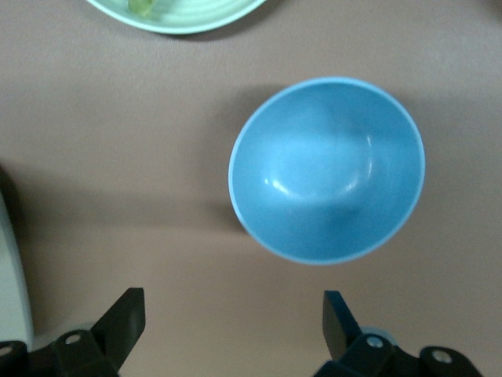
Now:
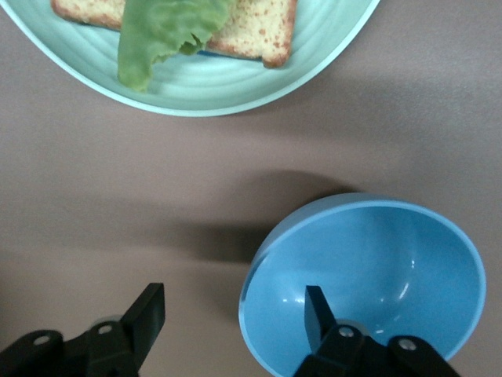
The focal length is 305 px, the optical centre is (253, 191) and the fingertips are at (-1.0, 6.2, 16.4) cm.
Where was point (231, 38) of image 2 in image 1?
out of view
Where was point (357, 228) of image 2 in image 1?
[317, 120]
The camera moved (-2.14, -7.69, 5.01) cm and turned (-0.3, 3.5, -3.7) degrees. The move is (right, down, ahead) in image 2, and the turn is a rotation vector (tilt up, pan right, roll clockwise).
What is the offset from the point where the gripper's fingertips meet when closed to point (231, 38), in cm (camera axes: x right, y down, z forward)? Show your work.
Match in image 1: out of view, so can't triangulate
Depth ≈ 14.6 cm
Right of the camera = (x − centre x) × depth / focal length = (231 − 253) × 14.6 / 305 = -1.1 cm
Down from the camera = (y − centre y) × depth / focal length = (38 − 191) × 14.6 / 305 = -7.3 cm
Offset = (right, down, depth) − fingertips = (-1.1, -7.3, 14.6) − (-1.0, 6.2, 16.4) = (-0.1, -13.5, -1.8) cm
Between the fingers? no
